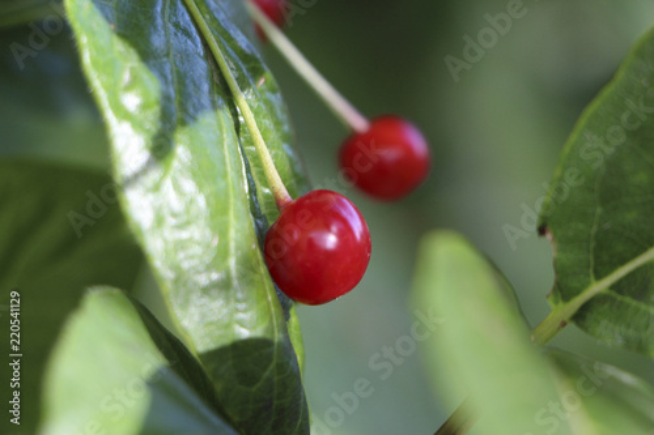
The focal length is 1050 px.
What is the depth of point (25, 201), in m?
0.10
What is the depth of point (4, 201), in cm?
10.3
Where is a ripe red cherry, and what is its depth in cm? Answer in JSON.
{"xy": [318, 247], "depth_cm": 8.3}
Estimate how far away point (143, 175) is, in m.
0.07
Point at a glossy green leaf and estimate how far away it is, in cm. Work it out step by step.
Position in the image: (126, 376)
Endpoints: (58, 348), (236, 431)
Apparent span = √((236 - 58)² + (431 - 348)²) = 196 px
Actual span ≈ 1.5 cm
Depth = focal length × actual span / apparent span = 1050 × 1.5 / 196 = 8.0 cm
